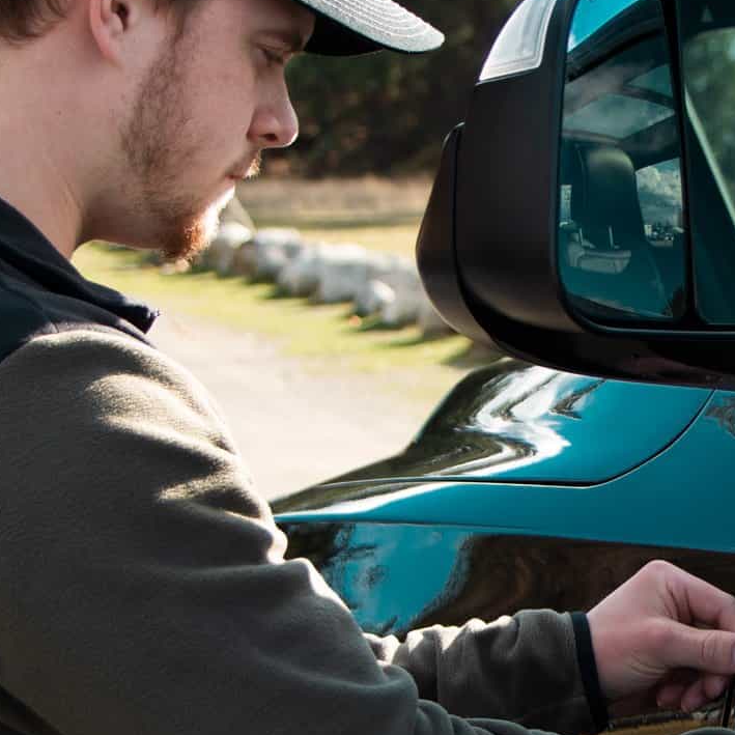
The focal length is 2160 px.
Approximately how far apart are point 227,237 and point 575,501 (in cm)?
1907

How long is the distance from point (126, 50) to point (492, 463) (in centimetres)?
88

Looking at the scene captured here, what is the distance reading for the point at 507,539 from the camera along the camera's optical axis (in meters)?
2.28

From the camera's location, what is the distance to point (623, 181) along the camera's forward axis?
179 centimetres

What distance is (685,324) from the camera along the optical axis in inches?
63.6

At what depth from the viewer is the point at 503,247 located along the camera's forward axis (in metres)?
1.57

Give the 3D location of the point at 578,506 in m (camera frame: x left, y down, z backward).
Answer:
(-0.22, 0.14, -2.19)

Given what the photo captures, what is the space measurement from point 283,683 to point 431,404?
1129 centimetres

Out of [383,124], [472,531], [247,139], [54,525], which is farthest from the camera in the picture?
[383,124]

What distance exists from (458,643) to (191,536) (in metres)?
0.60

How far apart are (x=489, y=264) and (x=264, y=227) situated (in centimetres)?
2958

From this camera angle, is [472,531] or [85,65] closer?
[85,65]

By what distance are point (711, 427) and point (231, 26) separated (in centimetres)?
66

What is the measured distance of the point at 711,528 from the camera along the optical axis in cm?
199

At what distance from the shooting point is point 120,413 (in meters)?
1.53

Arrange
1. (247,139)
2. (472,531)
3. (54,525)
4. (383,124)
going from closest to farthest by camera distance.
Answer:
(54,525) → (247,139) → (472,531) → (383,124)

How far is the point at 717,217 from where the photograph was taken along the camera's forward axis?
2235 millimetres

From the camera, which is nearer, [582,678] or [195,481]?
[195,481]

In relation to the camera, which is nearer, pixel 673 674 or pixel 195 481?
pixel 195 481

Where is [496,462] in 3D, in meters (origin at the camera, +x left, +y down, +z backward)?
(-0.15, 0.11, -2.44)

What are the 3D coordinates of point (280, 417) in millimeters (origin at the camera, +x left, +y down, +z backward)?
(493, 283, -12266)

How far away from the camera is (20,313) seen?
61.0 inches

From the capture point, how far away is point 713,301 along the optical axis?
195 centimetres
